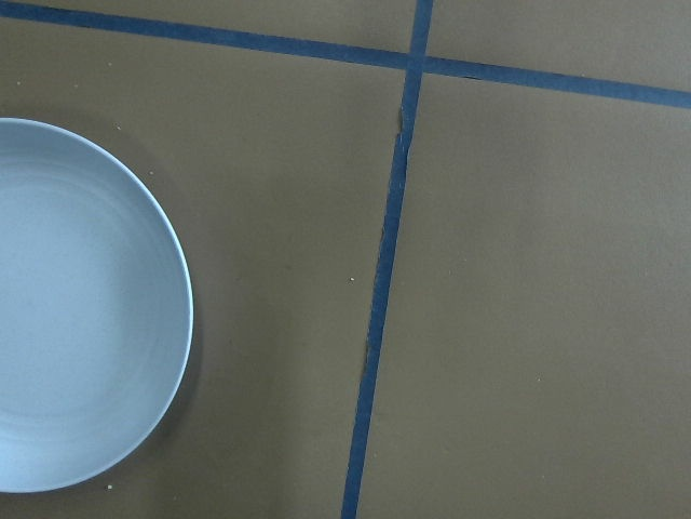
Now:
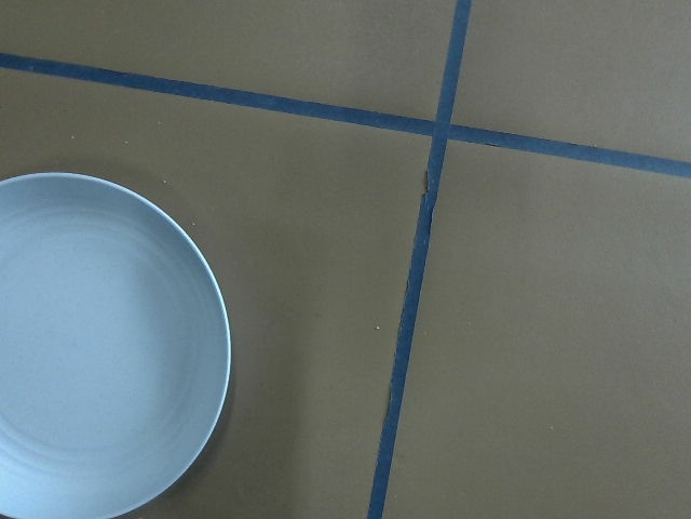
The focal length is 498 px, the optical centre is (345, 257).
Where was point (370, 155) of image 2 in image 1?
[339, 92]
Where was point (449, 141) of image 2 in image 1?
[424, 74]
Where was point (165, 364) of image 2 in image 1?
[127, 323]
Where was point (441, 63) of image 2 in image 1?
out of view
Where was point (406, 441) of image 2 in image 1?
[385, 398]
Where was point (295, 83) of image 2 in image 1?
[255, 16]
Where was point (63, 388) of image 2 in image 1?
[21, 351]
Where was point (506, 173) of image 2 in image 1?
[487, 108]
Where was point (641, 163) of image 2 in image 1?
[633, 94]
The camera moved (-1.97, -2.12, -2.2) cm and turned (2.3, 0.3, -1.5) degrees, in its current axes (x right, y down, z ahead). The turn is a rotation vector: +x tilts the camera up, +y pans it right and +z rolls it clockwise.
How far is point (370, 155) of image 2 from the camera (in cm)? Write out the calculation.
Same point in image 1: (339, 92)
Lens distortion: small
Without the rotation = (339, 92) rotated by (-2.3, -0.3, 1.5) degrees = (340, 114)
Shift in y = 114 − 155 = -41 px
Pixels from centre = 114 − 257 = -143 px
Depth = (focal length × move down − pixels from centre × move ahead) ÷ shift = (498 × (-2.12) − (-143) × (-2.2)) ÷ (-41) = (-1055.76 − 314.6) ÷ (-41) = -1370.36 ÷ (-41) = 33.4 cm
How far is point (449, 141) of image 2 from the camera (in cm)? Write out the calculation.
Same point in image 1: (424, 74)
Lens distortion: small
Without the rotation = (424, 74) rotated by (-2.3, -0.3, 1.5) degrees = (425, 99)
Shift in y = 99 − 141 = -42 px
Pixels from centre = 99 − 257 = -158 px
Depth = (focal length × move down − pixels from centre × move ahead) ÷ shift = (498 × (-2.12) − (-158) × (-2.2)) ÷ (-42) = (-1055.76 − 347.6) ÷ (-42) = -1403.36 ÷ (-42) = 33.4 cm
